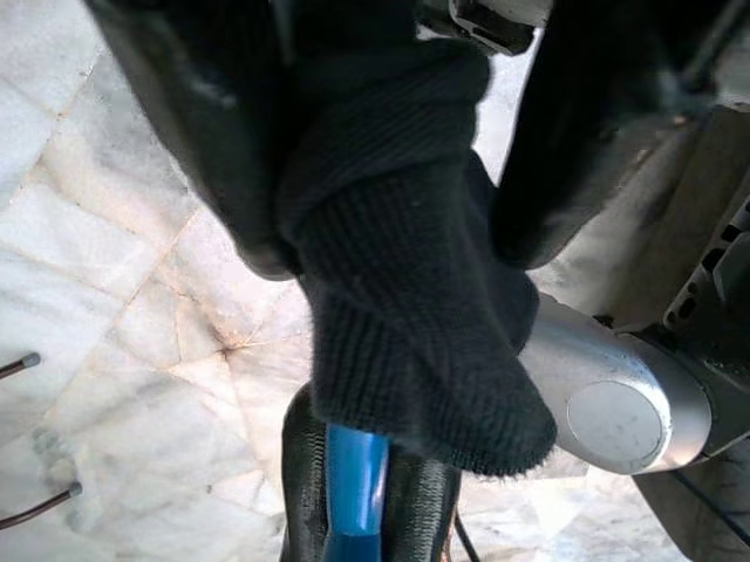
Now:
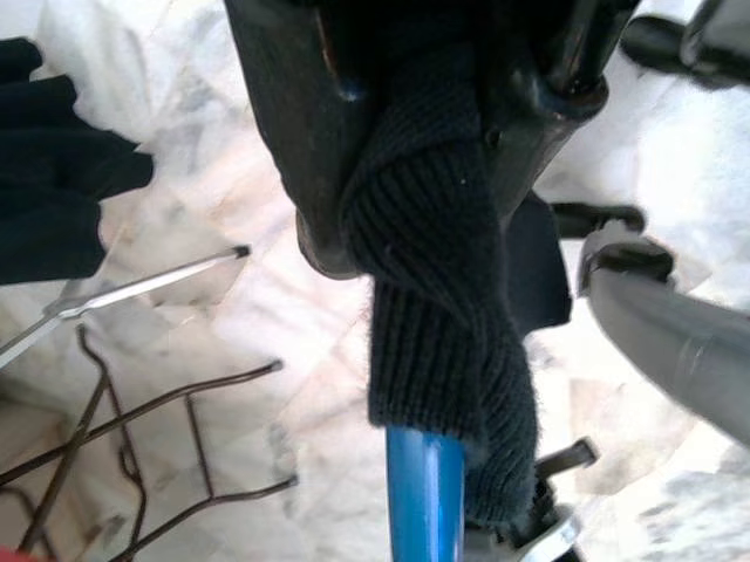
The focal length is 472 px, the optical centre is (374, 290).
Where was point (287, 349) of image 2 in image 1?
[44, 338]
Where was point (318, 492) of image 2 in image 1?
[109, 494]
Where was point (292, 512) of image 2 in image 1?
[78, 523]
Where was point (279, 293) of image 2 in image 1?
[22, 270]
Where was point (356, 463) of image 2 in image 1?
[153, 453]
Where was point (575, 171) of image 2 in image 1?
hidden
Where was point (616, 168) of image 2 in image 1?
hidden
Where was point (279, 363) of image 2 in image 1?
[35, 356]
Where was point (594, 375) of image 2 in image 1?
hidden
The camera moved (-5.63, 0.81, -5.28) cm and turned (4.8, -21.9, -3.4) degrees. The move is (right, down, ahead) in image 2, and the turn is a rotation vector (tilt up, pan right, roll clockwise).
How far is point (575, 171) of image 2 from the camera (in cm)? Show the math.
In image 1: hidden, so can't triangulate
Depth by eye ≈ 81.3 cm
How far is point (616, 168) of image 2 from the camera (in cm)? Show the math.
In image 1: hidden, so can't triangulate
Depth by eye ≈ 79.8 cm
